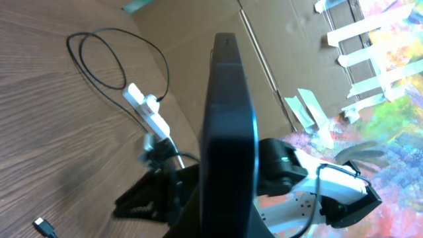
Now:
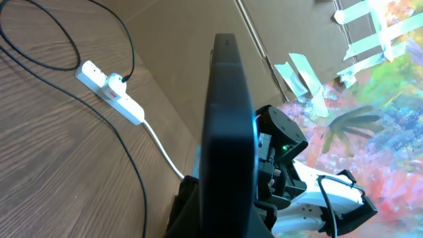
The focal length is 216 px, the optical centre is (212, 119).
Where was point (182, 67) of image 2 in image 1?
[203, 95]
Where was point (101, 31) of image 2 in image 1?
[141, 61]
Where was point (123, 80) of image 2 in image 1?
[157, 100]
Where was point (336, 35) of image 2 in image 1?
[339, 75]
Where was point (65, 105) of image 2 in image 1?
[116, 114]
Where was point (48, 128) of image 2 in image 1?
[104, 130]
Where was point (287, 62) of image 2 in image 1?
[295, 96]
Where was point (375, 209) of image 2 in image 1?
moved
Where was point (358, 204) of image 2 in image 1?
moved
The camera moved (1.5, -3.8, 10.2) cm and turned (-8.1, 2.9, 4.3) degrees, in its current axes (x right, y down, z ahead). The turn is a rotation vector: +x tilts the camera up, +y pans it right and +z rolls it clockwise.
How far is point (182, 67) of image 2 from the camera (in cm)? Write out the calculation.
In image 1: (203, 95)
Lens distortion: small
With the camera's turn undone = (203, 95) rotated by (8.1, -2.9, -4.3) degrees = (189, 64)
Shift in x = 189 - 182 = 7 px, too small to triangulate
Depth by eye ≈ 88.1 cm
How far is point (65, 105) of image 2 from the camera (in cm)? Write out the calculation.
In image 1: (116, 114)
Lens distortion: small
With the camera's turn undone = (116, 114) rotated by (8.1, -2.9, -4.3) degrees = (100, 91)
Shift in x = 100 - 65 = 35 px
Pixels from centre = 100 - 212 = -112 px
Depth = (focal length × move right - pixels from centre × move ahead) / shift = (216 × 1.5 - (-112) × 10.2) / 35 = (324 - (-1142.4)) / 35 = 1466.4 / 35 = 41.9 cm
